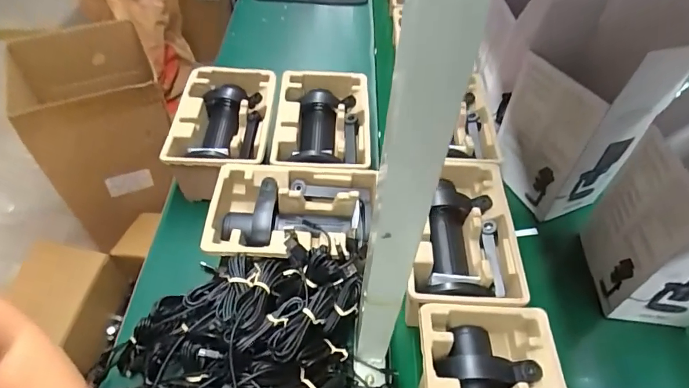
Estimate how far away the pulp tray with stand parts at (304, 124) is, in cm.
73.1
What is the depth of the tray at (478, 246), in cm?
61.6
